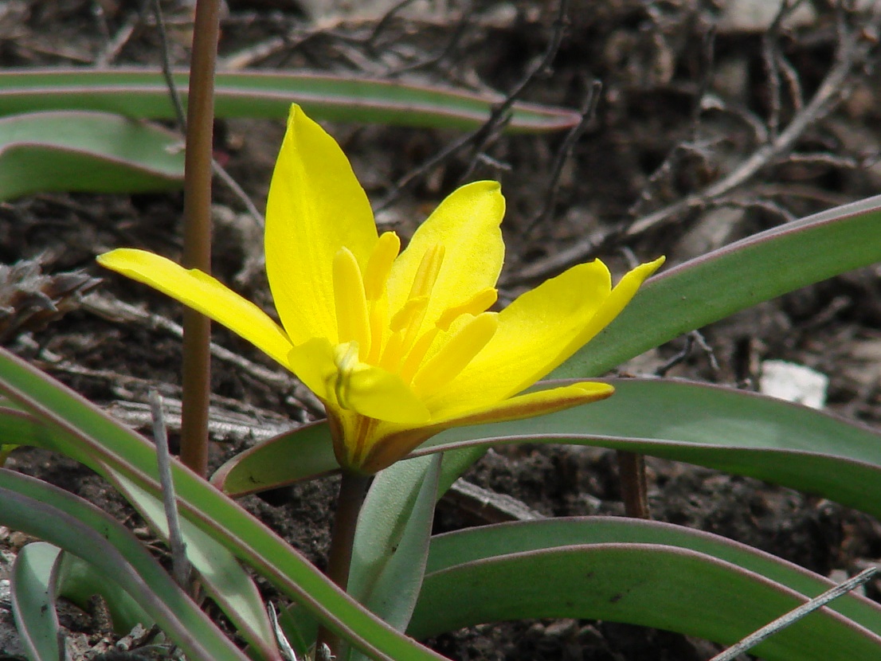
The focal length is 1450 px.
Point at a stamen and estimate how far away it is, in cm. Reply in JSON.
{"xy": [350, 300], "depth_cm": 14.9}
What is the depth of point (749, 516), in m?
0.217
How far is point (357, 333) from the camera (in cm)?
15.1
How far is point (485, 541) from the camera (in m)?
0.168
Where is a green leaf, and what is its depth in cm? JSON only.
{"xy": [393, 539], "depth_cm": 16.1}
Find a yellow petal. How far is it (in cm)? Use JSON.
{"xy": [483, 415], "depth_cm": 13.8}
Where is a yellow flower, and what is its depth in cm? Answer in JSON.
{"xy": [397, 308], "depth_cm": 16.4}
